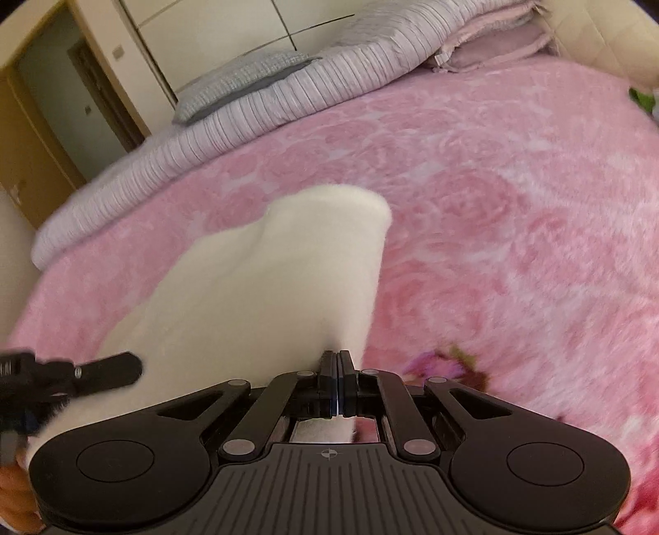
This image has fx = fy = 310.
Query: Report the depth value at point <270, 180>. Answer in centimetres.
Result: 47.7 cm.
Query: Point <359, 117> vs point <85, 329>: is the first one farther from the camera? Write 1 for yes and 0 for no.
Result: 1
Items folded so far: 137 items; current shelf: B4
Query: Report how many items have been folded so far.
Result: 137 items
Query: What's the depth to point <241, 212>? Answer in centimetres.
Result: 43.9 cm.
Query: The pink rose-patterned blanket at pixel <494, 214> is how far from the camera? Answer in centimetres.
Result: 24.5 cm.
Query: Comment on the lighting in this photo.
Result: Soft, fairly even indoor light
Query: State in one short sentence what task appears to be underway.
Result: A pale, soft item is being handled over a bed, perhaps to fold it or make the bed.
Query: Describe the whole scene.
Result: A black gripper is in front of a bed covered with a pink floral blanket, with a plain cream-white soft item standing up just beyond its jaws. A long striped roll of bedding and some pillows lie along the far side of the bed. Behind them are pale panels, and an open doorway is visible at the upper left.
